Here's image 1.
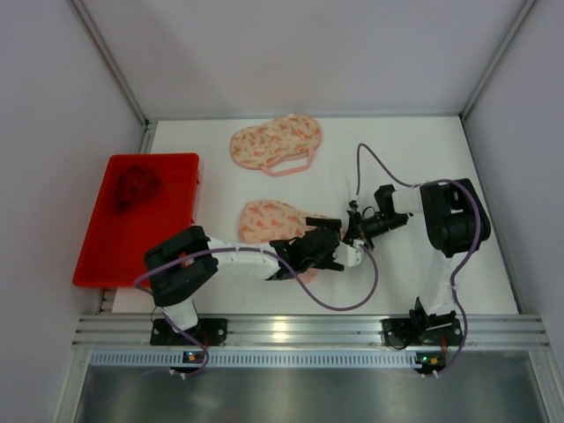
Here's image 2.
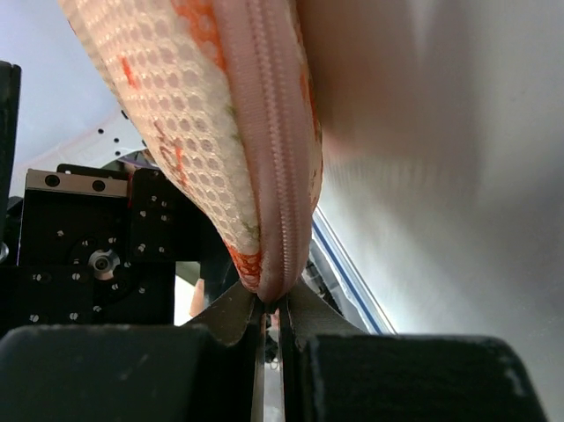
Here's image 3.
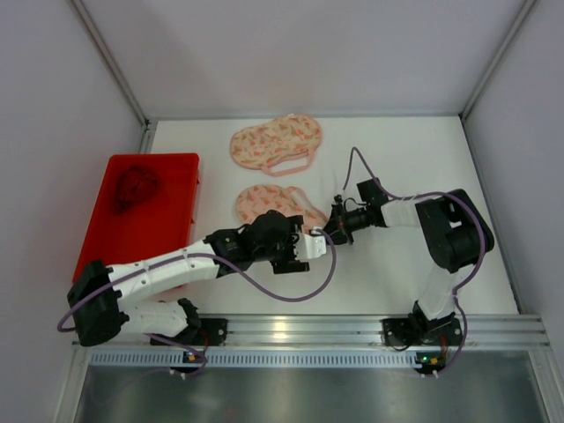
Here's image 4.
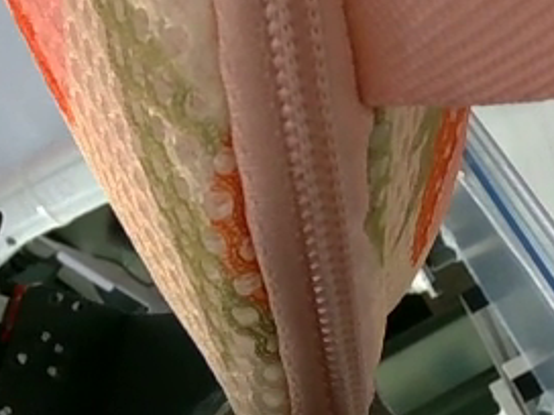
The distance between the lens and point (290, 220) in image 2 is 9.6 cm.
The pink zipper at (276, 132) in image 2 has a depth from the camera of 8.6 cm.
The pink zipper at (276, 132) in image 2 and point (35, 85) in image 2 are 83.2 cm apart.
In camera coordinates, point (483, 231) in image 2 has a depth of 7.7 cm.
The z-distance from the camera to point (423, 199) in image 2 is 9.8 cm.
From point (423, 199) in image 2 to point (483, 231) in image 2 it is 2.4 cm.
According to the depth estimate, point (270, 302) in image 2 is 9.5 cm from the camera.
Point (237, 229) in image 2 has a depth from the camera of 9.9 cm.
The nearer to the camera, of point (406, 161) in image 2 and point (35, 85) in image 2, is point (406, 161) in image 2.
